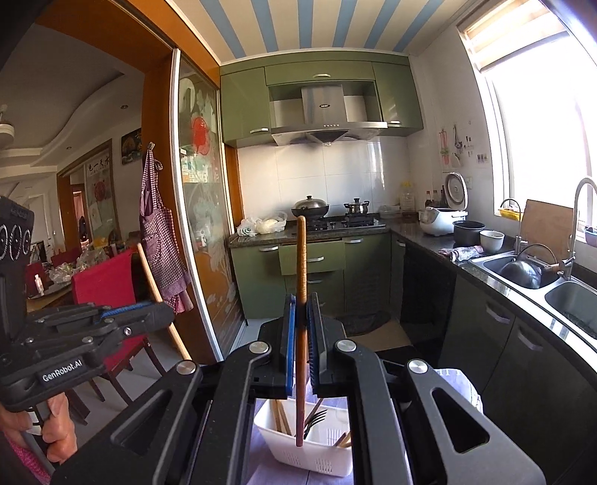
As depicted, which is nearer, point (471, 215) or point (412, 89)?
point (471, 215)

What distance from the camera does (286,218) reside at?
2012 mm

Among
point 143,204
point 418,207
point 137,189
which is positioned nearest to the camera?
point 143,204

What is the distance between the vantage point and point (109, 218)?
2312mm

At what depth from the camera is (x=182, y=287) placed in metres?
1.203

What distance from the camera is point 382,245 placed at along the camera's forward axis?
170.7 cm

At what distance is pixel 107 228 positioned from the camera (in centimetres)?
234.2

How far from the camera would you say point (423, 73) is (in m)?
1.415

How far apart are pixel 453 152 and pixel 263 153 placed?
1.701 meters

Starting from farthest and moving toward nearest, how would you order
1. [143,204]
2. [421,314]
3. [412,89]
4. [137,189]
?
[137,189], [412,89], [421,314], [143,204]

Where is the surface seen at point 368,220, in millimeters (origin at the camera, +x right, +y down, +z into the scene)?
(592, -189, 1901)

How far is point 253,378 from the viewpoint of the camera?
6.9 centimetres

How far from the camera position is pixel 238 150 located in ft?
6.925

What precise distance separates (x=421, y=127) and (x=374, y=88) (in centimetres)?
53.4

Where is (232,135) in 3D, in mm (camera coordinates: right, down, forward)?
(-542, -886, 1723)

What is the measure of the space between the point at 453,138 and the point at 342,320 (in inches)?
69.15

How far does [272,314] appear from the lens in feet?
6.299

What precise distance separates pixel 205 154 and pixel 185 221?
1.996ft

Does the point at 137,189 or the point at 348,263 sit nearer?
the point at 348,263

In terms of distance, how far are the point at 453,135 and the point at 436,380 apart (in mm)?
1920

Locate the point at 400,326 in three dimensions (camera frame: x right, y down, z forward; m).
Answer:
(0.832, 0.680, 1.665)

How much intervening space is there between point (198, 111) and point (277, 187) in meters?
1.066
